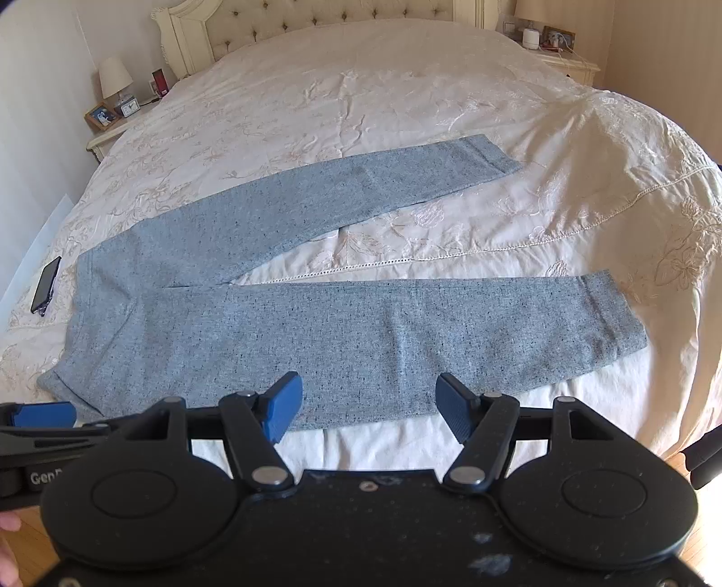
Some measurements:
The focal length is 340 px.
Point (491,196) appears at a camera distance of fifty-one centimetres.
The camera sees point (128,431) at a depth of six centimetres.
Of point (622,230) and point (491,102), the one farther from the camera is point (491,102).
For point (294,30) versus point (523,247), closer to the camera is point (523,247).
